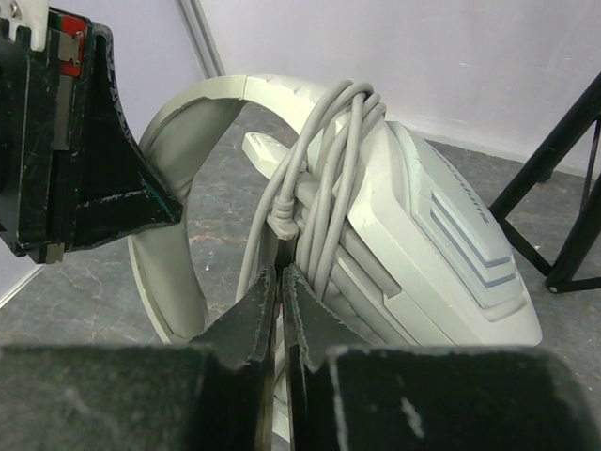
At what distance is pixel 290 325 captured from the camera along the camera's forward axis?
0.300 feet

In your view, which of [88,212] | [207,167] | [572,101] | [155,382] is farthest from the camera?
[207,167]

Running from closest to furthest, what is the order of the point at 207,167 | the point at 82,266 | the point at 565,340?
the point at 565,340 < the point at 82,266 < the point at 207,167

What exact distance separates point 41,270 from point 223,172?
0.299 metres

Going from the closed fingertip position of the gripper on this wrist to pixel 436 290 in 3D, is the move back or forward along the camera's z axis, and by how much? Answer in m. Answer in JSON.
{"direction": "back", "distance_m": 0.019}

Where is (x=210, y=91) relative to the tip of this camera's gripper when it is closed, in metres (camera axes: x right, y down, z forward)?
(-0.033, -0.078, 0.033)

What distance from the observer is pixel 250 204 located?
57.1 cm

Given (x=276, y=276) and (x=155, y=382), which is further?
(x=276, y=276)

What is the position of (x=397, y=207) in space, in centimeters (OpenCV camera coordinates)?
(3.1, -0.6, 13.2)

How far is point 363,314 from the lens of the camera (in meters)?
0.136

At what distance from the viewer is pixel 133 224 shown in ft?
0.678

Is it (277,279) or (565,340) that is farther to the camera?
(565,340)

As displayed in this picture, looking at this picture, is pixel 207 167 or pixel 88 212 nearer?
pixel 88 212

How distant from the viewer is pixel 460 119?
0.568 m

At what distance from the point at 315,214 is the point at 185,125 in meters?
0.100

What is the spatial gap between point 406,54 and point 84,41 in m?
0.483

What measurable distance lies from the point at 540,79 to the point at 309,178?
0.457 m

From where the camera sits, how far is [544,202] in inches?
18.97

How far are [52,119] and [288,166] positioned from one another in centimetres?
9.0

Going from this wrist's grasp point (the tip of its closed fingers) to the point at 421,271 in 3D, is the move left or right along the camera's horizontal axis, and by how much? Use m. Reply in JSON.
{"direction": "right", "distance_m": 0.046}

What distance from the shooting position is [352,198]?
0.134m

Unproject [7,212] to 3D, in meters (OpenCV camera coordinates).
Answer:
(-0.117, -0.005, 0.156)

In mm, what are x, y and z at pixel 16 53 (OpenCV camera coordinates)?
(-99, -60, 137)

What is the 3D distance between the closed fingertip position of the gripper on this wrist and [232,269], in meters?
0.366

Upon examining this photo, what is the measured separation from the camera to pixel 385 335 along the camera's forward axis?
0.444ft

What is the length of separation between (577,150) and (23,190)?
569mm

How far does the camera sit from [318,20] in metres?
0.584
